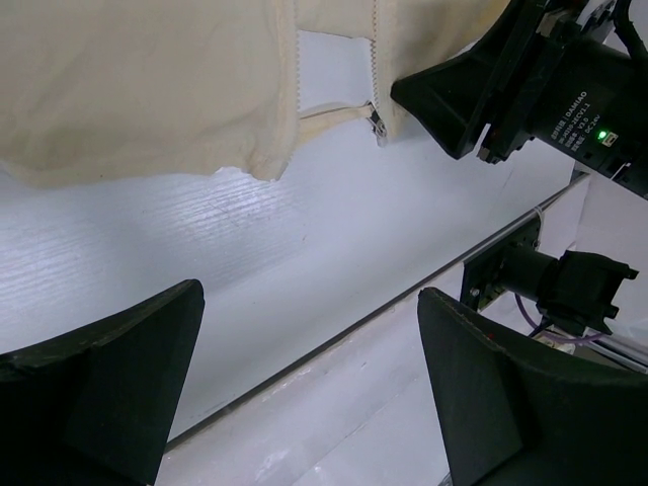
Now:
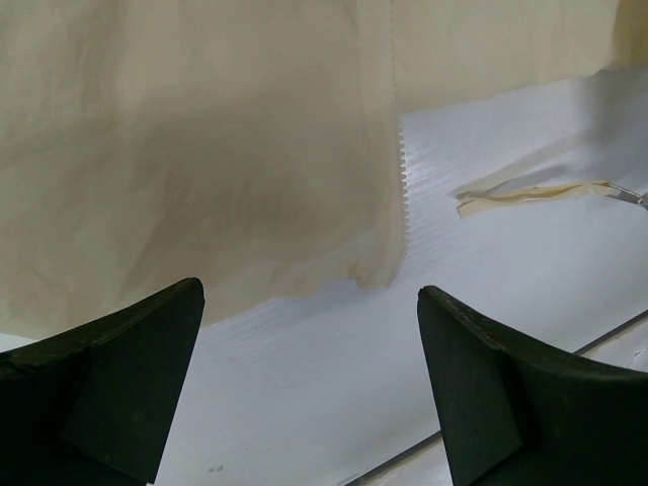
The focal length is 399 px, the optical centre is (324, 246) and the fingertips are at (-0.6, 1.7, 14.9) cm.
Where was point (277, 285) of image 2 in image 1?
[188, 159]
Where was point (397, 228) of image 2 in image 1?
[291, 121]
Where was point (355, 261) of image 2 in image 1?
[254, 148]
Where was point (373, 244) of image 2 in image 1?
[270, 133]
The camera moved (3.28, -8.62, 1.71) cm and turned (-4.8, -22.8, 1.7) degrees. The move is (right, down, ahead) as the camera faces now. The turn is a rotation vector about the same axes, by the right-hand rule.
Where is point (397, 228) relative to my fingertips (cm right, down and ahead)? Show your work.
Same point in image 1: (291, 121)
Lens distortion: small
With the camera's turn undone = (291, 121) rotated by (4.8, 22.8, -1.7) degrees = (451, 75)
Parallax in y = 75 - 228 = -153 px
Pixels from centre = 75 - 246 = -171 px
Depth = (focal length · move down - pixels from centre · move ahead) / parallax = (399 · (-8.62) - (-171) · 1.71) / (-153) = (-3439.38 - (-292.41)) / (-153) = -3146.97 / (-153) = 20.6 cm
Right of the camera = (x - centre x) · depth / focal length = (397 - 324) · 20.6 / 399 = 3.8 cm
Down from the camera = (y - centre y) · depth / focal length = (228 - 246) · 20.6 / 399 = -0.9 cm
Offset = (right, down, depth) - fingertips = (3.8, -0.9, 20.6) - (-0.6, 1.7, 14.9) = (4.4, -2.6, 5.7) cm
Between the fingers? no
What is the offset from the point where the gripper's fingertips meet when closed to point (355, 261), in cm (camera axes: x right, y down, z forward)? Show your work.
Same point in image 1: (254, 148)
Lens distortion: small
With the camera's turn undone = (254, 148) rotated by (4.8, 22.8, -1.7) degrees = (412, 110)
Parallax in y = 110 - 261 = -151 px
Pixels from centre = 110 - 246 = -136 px
Depth = (focal length · move down - pixels from centre · move ahead) / parallax = (399 · (-8.62) - (-136) · 1.71) / (-151) = (-3439.38 - (-232.56)) / (-151) = -3206.82 / (-151) = 21.2 cm
Right of the camera = (x - centre x) · depth / focal length = (355 - 324) · 21.2 / 399 = 1.6 cm
Down from the camera = (y - centre y) · depth / focal length = (261 - 246) · 21.2 / 399 = 0.8 cm
Offset = (right, down, depth) - fingertips = (1.6, 0.8, 21.2) - (-0.6, 1.7, 14.9) = (2.2, -0.9, 6.3) cm
Between the fingers? no
